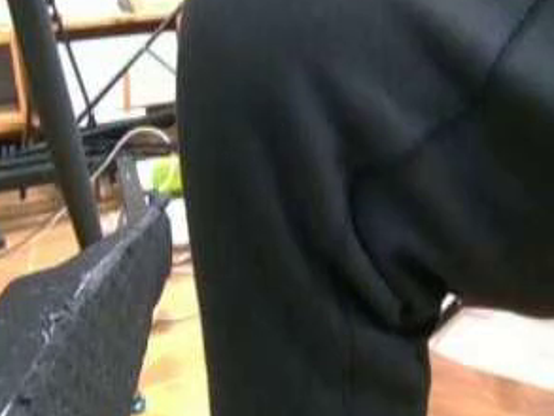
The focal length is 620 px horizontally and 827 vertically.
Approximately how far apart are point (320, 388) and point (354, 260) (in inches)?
2.60

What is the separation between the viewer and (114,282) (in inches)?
3.53

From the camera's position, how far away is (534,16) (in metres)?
0.279

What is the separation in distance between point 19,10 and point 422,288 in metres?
0.742

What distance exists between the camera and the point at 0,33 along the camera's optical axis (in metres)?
2.196

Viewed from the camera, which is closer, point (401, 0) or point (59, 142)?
point (401, 0)

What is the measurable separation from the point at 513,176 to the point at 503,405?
2.720 feet

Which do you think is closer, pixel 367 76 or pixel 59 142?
pixel 367 76

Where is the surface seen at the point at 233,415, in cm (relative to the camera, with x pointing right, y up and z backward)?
(-2.5, -9.2, -36.8)

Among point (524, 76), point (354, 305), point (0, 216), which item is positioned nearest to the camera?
point (524, 76)

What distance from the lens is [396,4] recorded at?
28.5 cm

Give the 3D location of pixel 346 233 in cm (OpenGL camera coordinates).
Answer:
(3.6, -1.0, -31.0)

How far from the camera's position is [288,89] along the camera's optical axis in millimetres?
300

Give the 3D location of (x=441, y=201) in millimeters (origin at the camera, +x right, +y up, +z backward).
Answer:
(84, 3, -303)

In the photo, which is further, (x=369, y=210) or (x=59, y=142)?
(x=59, y=142)

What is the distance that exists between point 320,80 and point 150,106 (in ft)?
6.789

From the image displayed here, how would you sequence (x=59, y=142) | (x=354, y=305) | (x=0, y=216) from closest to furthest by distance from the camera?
(x=354, y=305), (x=59, y=142), (x=0, y=216)

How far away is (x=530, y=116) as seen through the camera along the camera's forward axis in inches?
11.11

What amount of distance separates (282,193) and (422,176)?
7.1 cm

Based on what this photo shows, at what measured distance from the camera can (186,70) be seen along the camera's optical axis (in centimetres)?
32.7

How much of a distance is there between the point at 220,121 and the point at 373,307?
110 millimetres

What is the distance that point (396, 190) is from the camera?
30.3 centimetres

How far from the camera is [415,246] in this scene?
1.036ft
